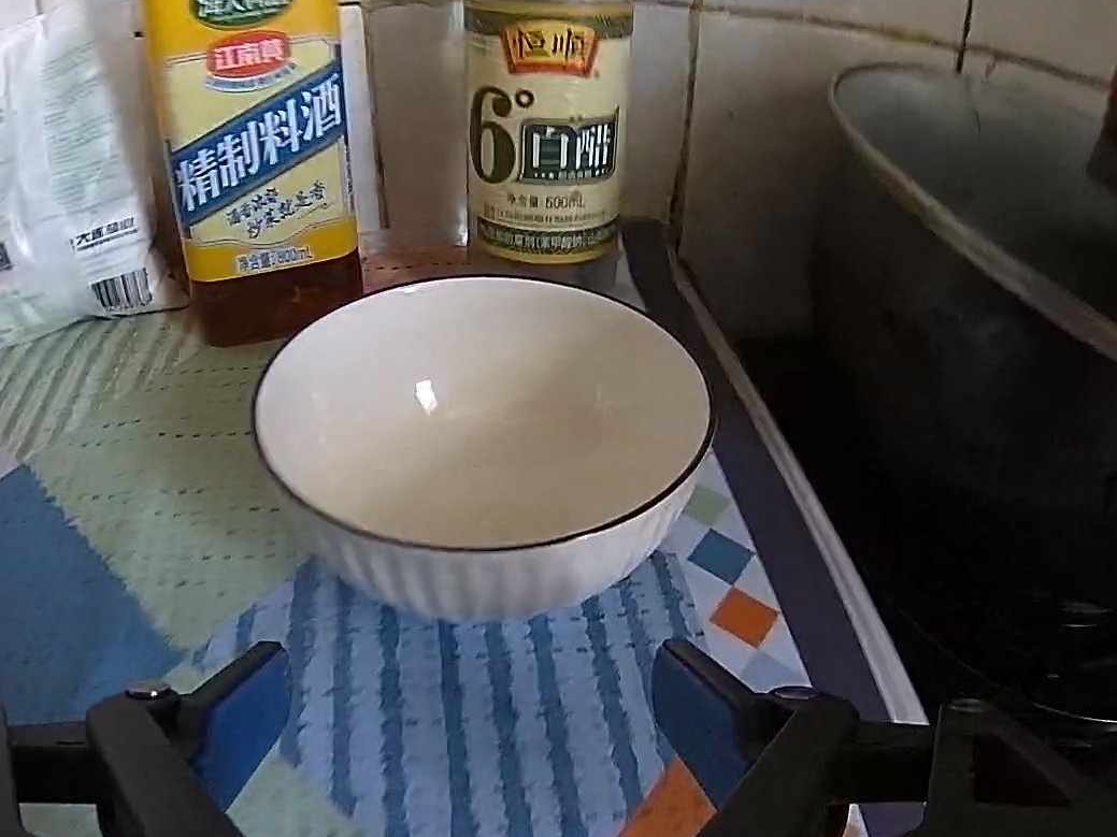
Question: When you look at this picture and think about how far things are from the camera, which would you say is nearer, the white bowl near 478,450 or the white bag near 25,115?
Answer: white bowl

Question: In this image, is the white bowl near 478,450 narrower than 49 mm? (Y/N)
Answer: N.

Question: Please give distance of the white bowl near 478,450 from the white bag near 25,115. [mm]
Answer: 256

